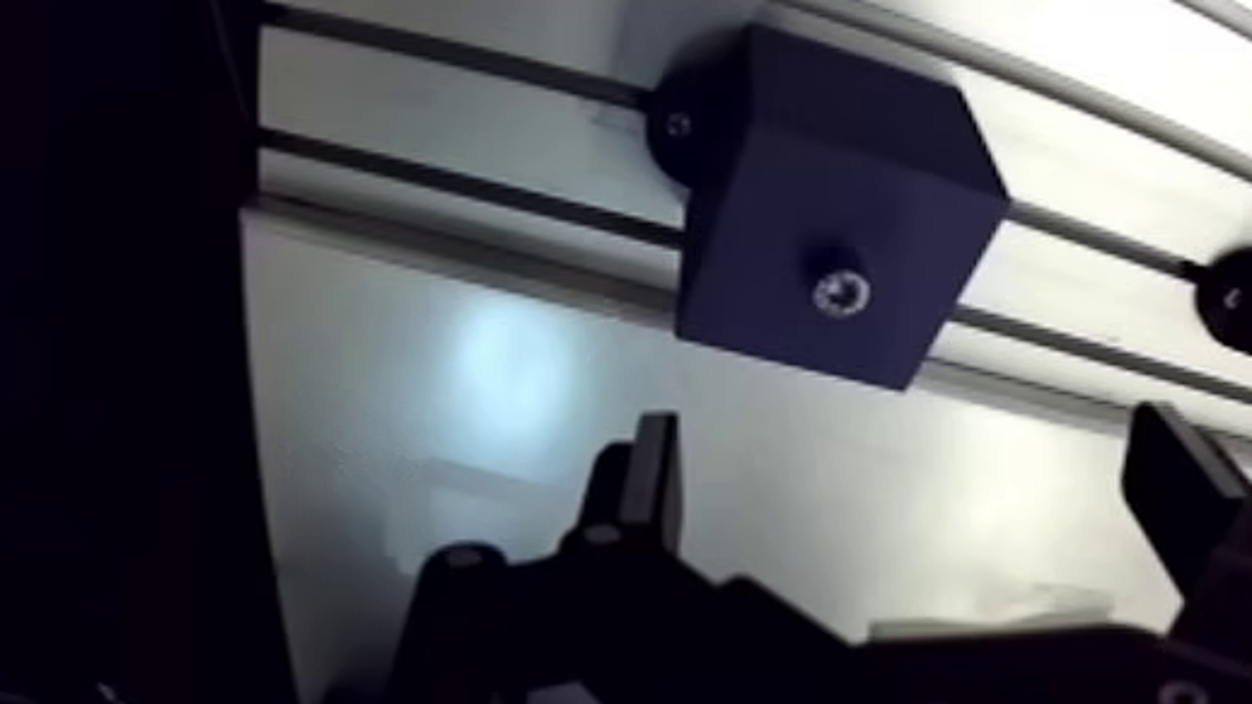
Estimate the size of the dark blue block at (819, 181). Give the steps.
True size ~ 9.7 cm
Endpoints: (774, 362), (851, 55)
Size in the image = sqrt((851 - 774)**2 + (362 - 55)**2) = 317 px
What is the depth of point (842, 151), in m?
0.235
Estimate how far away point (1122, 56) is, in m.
0.285
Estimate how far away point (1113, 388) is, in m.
0.383
